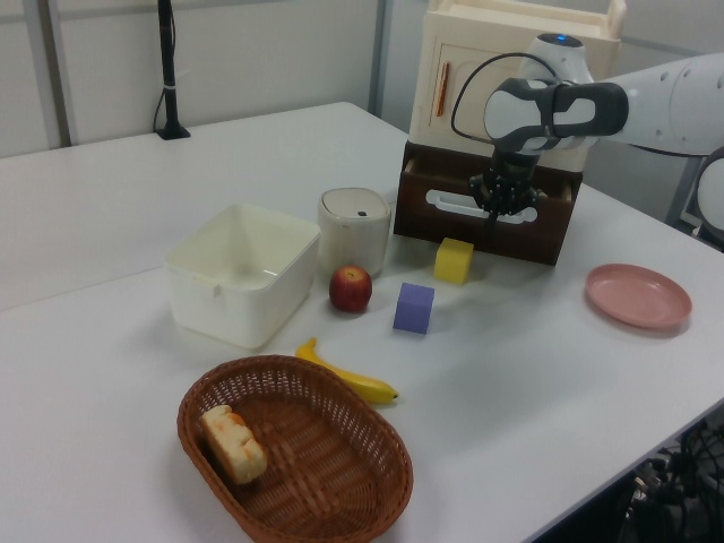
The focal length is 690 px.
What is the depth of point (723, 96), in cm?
69.1
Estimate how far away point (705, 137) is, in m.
0.727
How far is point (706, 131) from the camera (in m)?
0.720
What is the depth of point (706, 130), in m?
0.719
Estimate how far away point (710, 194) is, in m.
0.646
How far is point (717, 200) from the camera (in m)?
0.638
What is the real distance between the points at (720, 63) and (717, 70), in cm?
1.1
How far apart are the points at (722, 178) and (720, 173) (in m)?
0.006
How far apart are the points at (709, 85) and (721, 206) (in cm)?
15.0
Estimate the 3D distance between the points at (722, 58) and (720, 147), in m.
0.092
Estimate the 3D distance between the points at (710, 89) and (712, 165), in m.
0.102
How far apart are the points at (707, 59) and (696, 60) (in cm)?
1.6
